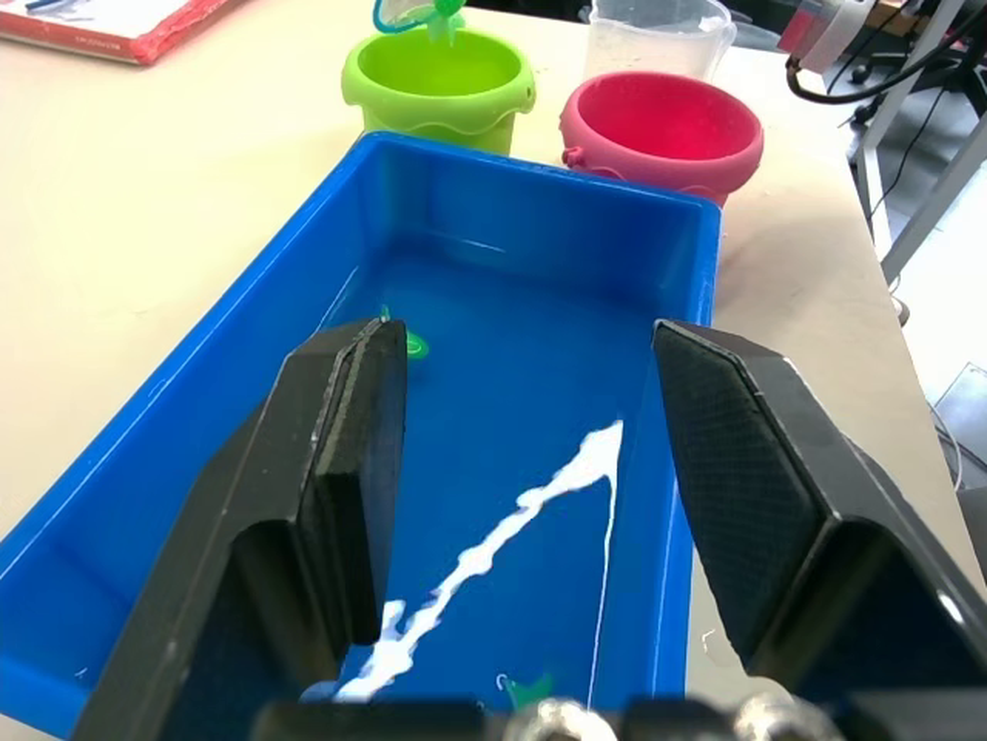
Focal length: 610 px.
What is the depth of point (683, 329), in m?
0.089
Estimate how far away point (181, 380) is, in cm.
21.1
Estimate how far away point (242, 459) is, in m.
0.060
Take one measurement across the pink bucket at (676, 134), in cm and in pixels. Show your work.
Real span ≈ 10.8 cm
Opposite edges: (565, 108), (761, 155)
Apparent span = √((761 - 565)² + (155 - 108)²) = 202 px
